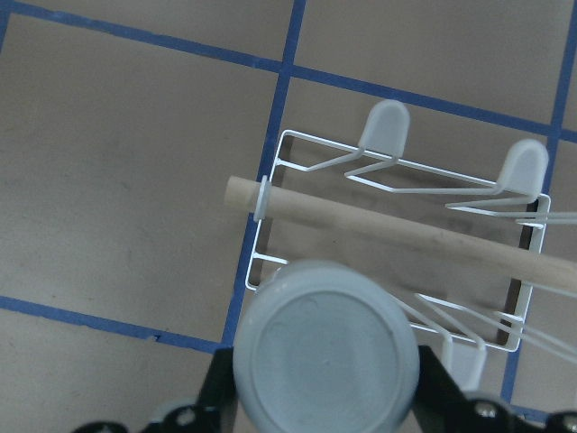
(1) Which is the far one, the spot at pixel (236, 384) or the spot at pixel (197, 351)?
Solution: The spot at pixel (197, 351)
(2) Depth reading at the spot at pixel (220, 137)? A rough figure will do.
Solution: 344 millimeters
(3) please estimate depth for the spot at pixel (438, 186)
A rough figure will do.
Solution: 349 millimeters
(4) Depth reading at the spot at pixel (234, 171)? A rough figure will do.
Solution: 344 millimeters
